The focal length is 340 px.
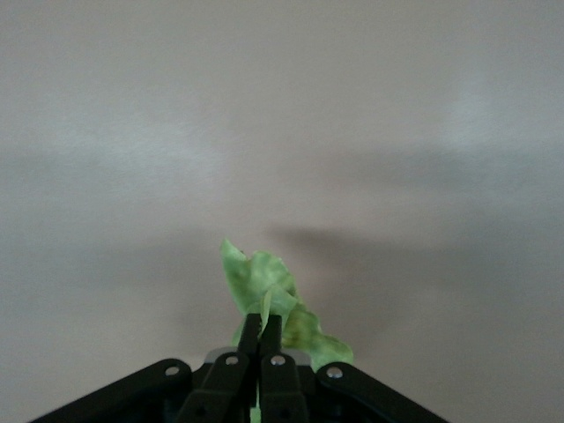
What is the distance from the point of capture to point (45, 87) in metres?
0.281

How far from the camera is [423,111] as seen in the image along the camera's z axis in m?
0.275

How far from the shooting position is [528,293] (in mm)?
296

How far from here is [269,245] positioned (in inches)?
11.67

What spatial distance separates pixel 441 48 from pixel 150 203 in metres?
0.270

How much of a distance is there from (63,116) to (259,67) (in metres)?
0.170

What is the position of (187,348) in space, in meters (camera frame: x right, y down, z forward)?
(-0.090, 0.123, 0.314)

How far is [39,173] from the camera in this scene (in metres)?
0.292

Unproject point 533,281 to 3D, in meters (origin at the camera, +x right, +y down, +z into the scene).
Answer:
(0.217, 0.058, 0.295)

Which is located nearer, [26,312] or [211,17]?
[211,17]

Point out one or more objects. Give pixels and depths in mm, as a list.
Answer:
- leaf (269, 300): 159 mm

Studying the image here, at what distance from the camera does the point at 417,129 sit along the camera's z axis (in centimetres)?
27.7

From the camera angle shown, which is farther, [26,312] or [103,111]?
[26,312]

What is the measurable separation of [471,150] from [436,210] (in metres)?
0.056

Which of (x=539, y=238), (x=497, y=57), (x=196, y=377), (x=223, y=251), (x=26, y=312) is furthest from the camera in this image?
(x=26, y=312)

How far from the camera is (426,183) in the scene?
28.4 cm

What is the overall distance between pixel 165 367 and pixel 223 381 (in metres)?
0.021

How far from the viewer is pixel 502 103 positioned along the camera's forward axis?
272 millimetres
